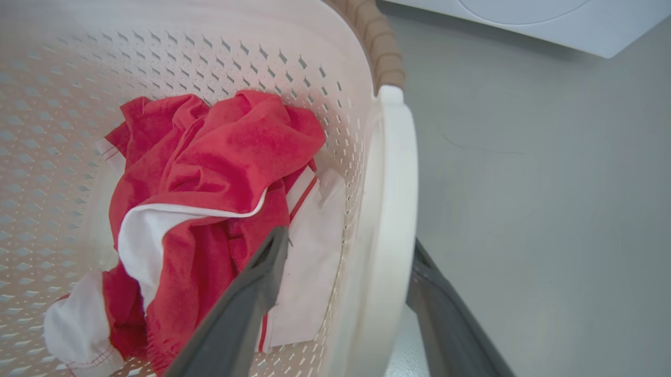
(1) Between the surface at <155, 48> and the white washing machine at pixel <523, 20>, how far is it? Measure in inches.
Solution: 11.7 inches
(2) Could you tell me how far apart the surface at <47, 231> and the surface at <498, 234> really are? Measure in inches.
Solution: 14.0 inches
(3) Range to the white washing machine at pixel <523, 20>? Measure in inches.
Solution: 8.8 inches
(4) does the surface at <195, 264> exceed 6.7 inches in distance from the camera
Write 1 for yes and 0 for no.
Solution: 0
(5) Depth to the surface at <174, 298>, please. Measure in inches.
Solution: 4.9 inches
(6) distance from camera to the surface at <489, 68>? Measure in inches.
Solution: 9.3 inches
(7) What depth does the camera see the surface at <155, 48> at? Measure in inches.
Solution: 6.0 inches
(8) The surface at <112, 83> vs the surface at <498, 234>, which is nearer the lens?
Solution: The surface at <112, 83>
